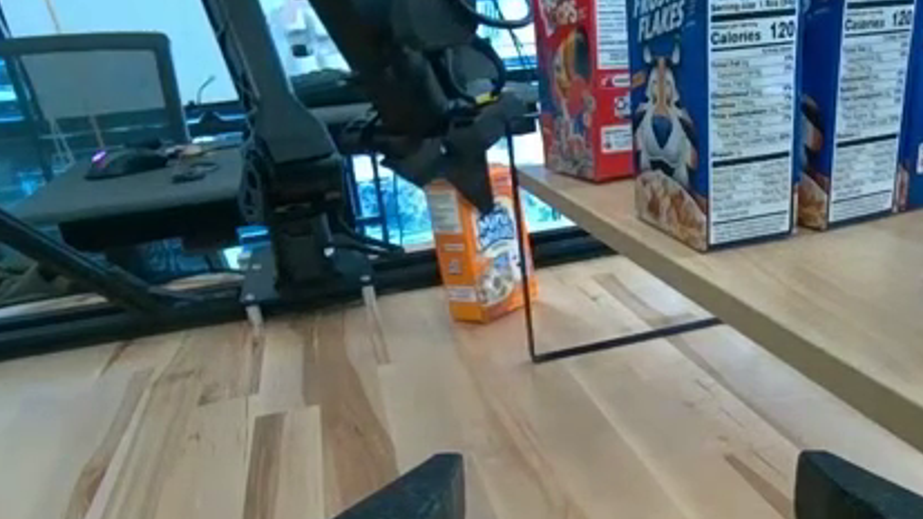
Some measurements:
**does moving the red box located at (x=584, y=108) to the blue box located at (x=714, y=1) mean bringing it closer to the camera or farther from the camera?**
closer

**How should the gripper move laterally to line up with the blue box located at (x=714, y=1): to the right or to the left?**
right

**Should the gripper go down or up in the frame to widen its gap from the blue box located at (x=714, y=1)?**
down

